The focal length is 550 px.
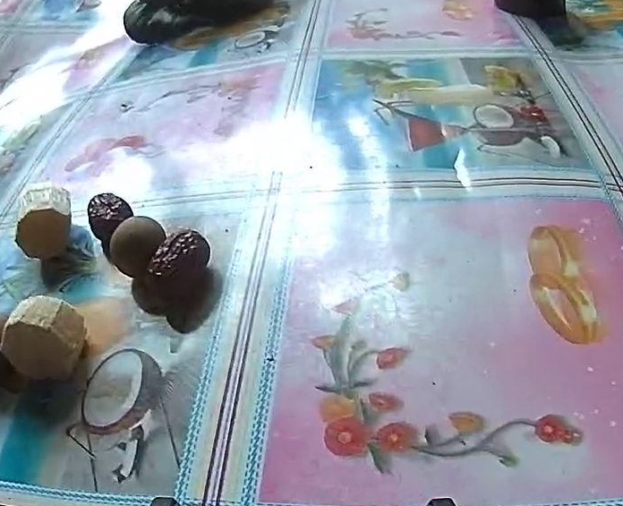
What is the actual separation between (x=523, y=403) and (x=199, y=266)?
11.8 centimetres

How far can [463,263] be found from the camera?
19.0 centimetres

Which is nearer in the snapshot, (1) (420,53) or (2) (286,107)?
(2) (286,107)

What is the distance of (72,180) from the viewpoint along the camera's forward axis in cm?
27.5

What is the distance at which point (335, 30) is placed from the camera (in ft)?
1.210

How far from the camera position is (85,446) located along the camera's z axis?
15.7 cm

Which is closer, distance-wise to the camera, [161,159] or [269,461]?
[269,461]

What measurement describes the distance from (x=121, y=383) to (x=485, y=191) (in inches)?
6.18

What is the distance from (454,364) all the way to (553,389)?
31 millimetres

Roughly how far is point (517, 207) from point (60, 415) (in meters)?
0.186

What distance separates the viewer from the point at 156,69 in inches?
14.70

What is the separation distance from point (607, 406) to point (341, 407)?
0.261 feet

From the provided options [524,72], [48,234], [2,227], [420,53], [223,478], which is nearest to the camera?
[223,478]

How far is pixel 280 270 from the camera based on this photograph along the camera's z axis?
0.655 feet

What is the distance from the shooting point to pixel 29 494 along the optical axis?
146 millimetres

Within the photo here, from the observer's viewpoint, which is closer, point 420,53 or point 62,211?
point 62,211

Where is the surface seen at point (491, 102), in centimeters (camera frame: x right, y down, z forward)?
(9.2, -8.1, 27.1)

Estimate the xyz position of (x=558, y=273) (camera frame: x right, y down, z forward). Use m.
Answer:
(0.086, 0.004, 0.180)

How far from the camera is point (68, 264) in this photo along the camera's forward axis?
225 mm

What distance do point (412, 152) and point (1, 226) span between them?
209 mm

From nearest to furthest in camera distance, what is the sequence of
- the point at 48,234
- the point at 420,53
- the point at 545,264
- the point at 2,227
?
the point at 545,264 < the point at 48,234 < the point at 2,227 < the point at 420,53

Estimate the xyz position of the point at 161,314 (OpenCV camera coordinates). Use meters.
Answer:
(-0.054, 0.021, 0.193)

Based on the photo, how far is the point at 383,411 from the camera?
15.2 centimetres
